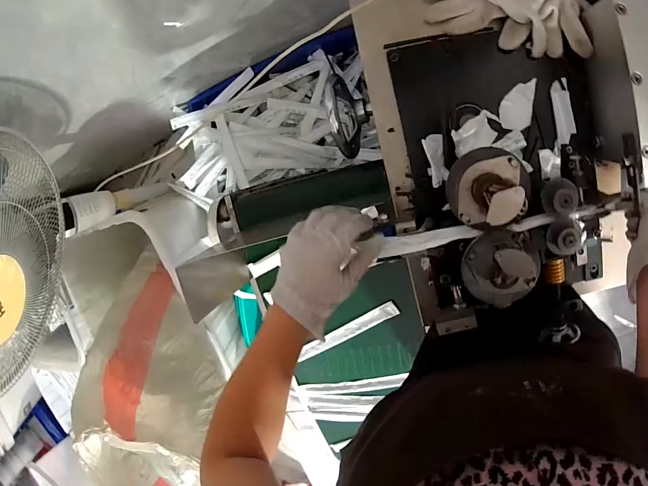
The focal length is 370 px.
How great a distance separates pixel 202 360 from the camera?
0.752 metres

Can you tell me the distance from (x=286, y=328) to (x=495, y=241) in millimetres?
239

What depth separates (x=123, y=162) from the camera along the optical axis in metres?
1.378

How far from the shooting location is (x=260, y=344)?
352 mm

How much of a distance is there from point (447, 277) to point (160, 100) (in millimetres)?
844

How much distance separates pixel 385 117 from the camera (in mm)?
472

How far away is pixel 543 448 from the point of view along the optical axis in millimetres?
156

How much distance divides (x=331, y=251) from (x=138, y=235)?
917mm

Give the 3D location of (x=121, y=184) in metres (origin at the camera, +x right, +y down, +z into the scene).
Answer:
(-0.840, -0.224, 1.327)

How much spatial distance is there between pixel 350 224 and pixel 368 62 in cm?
23.0

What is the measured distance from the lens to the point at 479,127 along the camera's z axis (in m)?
0.415

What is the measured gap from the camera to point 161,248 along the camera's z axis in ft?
2.621

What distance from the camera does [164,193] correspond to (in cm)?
93.5

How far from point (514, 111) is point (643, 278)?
0.845 ft

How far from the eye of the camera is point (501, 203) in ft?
1.089

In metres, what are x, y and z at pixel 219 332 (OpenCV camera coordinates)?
(-0.281, 0.227, 0.921)

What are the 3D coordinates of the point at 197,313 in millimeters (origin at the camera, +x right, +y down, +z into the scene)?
(-215, 113, 584)
